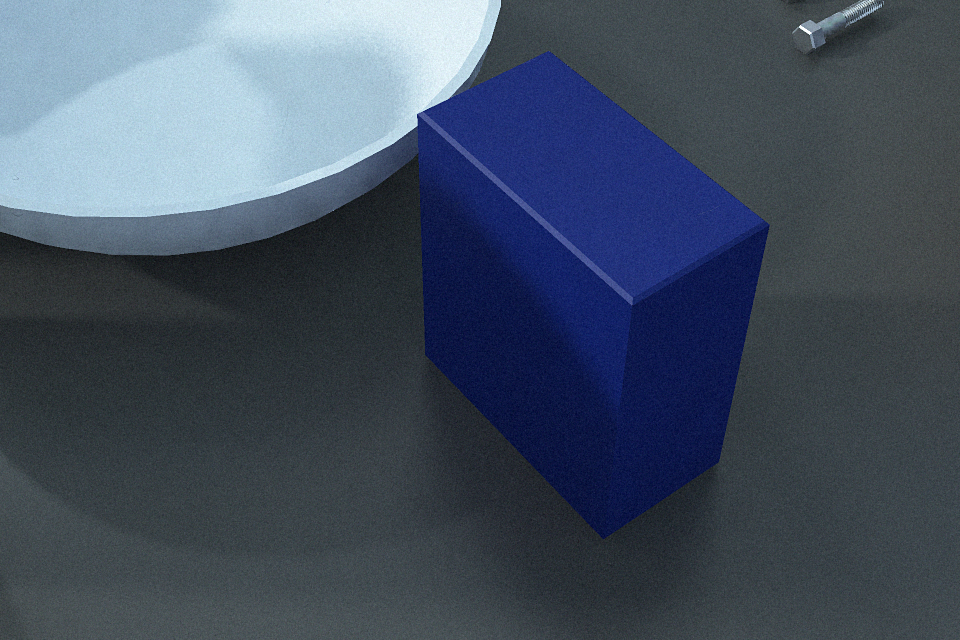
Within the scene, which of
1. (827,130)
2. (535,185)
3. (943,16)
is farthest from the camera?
(943,16)

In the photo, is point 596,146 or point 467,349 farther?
point 467,349

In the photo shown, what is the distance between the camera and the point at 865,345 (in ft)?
1.11

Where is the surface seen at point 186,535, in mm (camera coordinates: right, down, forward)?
(-61, 45, 303)

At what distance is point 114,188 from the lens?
1.202ft

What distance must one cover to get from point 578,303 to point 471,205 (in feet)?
0.10

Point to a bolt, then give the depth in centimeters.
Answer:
(829,26), 41.0 centimeters

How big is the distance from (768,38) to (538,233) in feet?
0.59

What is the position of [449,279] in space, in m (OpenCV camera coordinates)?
(-0.006, -0.008, 0.305)

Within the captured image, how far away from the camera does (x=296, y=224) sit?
0.33m

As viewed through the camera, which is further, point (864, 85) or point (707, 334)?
point (864, 85)

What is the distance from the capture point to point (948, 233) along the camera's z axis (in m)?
0.36

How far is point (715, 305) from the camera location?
0.879 feet

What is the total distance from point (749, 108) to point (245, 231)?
0.15m

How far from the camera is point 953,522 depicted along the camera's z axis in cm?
30.6

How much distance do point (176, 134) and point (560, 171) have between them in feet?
0.48

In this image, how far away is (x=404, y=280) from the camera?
35.1 cm

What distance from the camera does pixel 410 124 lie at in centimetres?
32.3
